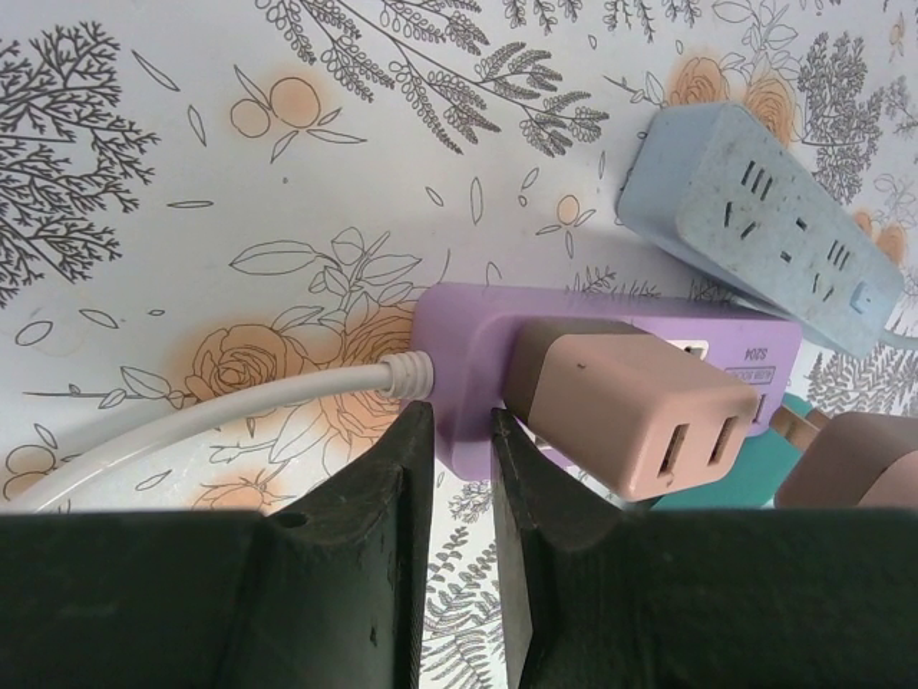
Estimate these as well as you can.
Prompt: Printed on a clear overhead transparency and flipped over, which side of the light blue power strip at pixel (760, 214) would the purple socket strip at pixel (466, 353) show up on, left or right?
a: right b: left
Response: a

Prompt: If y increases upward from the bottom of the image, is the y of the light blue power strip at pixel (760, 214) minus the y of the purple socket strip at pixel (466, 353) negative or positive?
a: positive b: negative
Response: a

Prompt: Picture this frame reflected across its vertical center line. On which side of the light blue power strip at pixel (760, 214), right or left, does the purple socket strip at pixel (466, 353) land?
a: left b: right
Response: b

